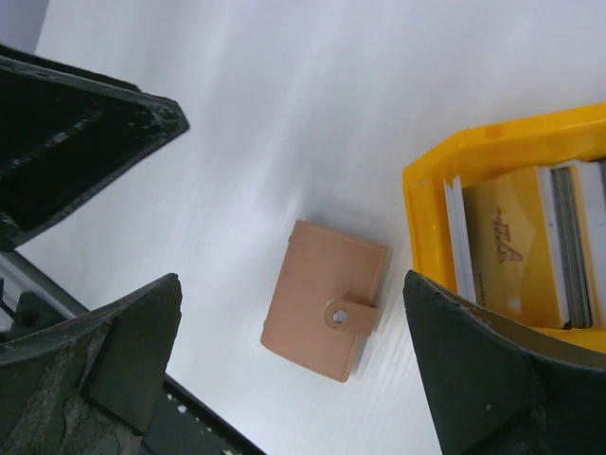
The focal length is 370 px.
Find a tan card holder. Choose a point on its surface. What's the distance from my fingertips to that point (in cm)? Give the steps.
Where the fingertips would meet: at (293, 281), depth ≈ 14.9 cm
Tan card holder: at (320, 313), depth ≈ 27.9 cm
Forward = object depth - fingertip depth = 27.9 - 14.9 = 13.0 cm
Right of the fingertips ≈ 1.7 cm
Down from the fingertips ≈ 4.2 cm
Distance = sqrt(forward^2 + right^2 + down^2) = sqrt(13.0^2 + 1.7^2 + 4.2^2) = 13.8 cm
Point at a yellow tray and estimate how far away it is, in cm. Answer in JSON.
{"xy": [478, 154], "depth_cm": 19.8}
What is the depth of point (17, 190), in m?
0.135
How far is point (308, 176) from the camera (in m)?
0.312
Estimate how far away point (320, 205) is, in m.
0.304
